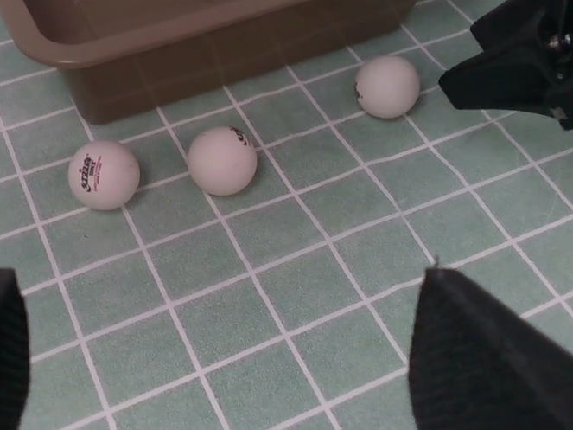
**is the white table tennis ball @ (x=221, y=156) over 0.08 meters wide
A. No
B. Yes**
A. No

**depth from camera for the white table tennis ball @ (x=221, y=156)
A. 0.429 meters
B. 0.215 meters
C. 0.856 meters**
A. 0.429 meters

